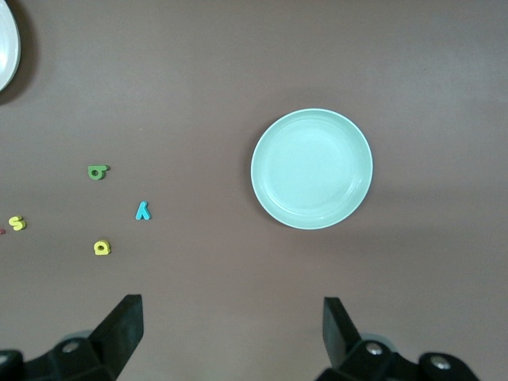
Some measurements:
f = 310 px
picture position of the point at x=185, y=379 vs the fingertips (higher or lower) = lower
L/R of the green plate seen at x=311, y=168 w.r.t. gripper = right
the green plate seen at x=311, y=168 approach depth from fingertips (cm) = 36.6
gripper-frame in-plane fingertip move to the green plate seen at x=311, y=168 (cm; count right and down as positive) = (10.8, -5.7)
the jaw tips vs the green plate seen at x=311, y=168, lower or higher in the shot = lower
